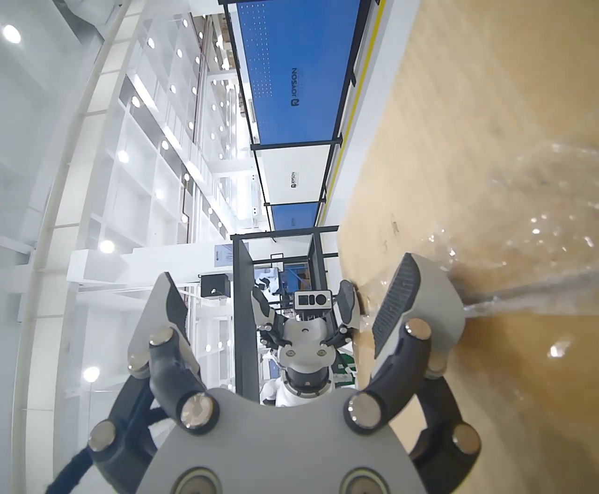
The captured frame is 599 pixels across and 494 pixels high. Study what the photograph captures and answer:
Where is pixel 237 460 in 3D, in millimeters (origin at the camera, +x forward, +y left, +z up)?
(51, 13, -48)

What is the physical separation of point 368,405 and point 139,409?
0.233 ft

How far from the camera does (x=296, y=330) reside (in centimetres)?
28.5

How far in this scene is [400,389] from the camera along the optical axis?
0.064m

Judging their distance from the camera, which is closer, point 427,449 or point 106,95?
point 427,449

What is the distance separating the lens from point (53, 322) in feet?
8.189

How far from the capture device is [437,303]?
0.258ft

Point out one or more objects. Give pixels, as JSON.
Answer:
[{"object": "wrinkled tape", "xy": [529, 262]}]

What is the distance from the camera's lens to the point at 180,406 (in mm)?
63

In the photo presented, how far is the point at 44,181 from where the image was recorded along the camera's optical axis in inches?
103.31

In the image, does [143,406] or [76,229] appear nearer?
[143,406]

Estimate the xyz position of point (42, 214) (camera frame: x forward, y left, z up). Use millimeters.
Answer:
(2595, 3080, 463)

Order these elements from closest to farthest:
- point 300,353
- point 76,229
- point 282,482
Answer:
1. point 282,482
2. point 300,353
3. point 76,229

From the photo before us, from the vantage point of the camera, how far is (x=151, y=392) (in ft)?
0.251

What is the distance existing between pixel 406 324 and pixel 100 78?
497.6 centimetres

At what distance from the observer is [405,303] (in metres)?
0.082

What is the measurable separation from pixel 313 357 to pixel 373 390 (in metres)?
0.230

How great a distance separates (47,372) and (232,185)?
4741mm
